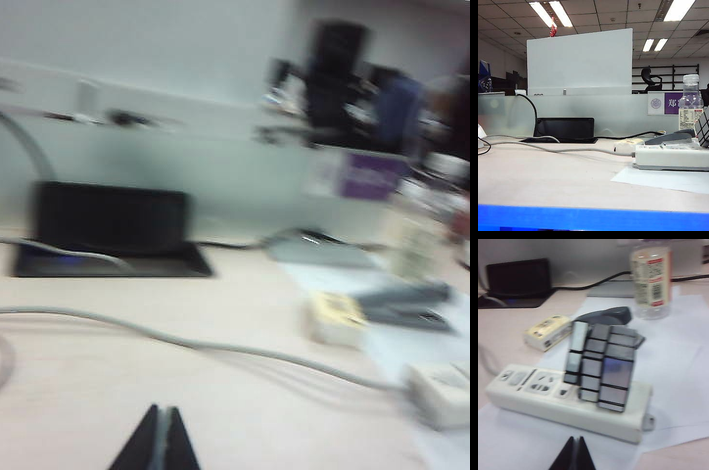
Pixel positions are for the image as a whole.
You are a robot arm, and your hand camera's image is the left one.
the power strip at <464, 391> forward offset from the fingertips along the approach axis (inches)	8.5
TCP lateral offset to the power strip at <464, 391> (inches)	right 9.2
